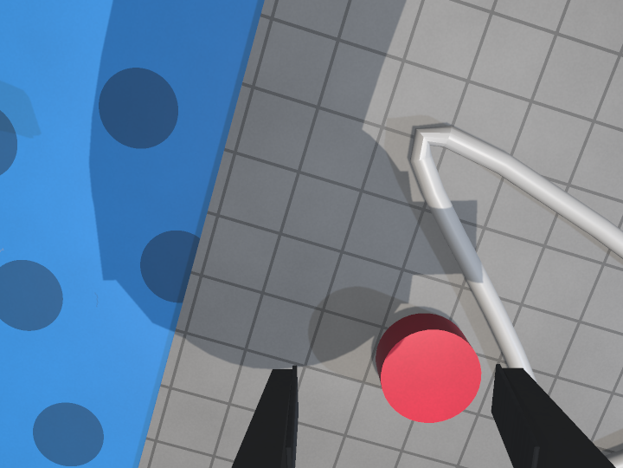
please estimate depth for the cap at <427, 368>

about 19.1 cm

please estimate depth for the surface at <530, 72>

about 18.7 cm

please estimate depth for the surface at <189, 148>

about 19.2 cm

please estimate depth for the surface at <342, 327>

about 20.4 cm

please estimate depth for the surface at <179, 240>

about 19.9 cm

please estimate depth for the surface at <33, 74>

about 18.7 cm

